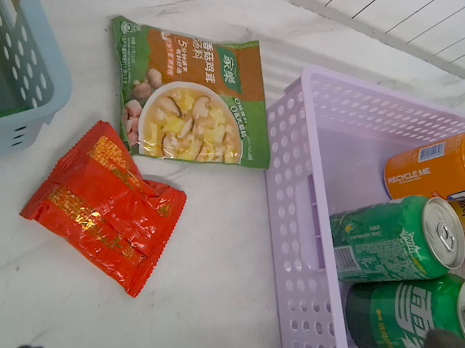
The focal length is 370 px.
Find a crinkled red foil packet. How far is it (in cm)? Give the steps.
Position in the image: (114, 212)
Endpoints: (57, 164), (166, 243)
Apparent span = sqrt((166 - 57)^2 + (243 - 164)^2) = 135 px
Physical span ≈ 9.8 cm
Depth = focal length * physical span / apparent span = 370 * 9.8 / 135 = 26.9 cm
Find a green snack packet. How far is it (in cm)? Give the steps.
Position in the image: (192, 92)
Endpoints: (183, 159), (196, 38)
Apparent span = sqrt((196 - 183)^2 + (159 - 38)^2) = 122 px
Physical span ≈ 11.4 cm
Depth = focal length * physical span / apparent span = 370 * 11.4 / 122 = 34.6 cm
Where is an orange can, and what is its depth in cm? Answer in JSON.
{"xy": [460, 166], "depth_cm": 38.2}
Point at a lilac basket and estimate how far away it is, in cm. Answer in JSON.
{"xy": [341, 124], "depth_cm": 42.8}
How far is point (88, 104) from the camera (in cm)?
30.3
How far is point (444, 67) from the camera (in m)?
0.667
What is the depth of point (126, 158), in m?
0.283
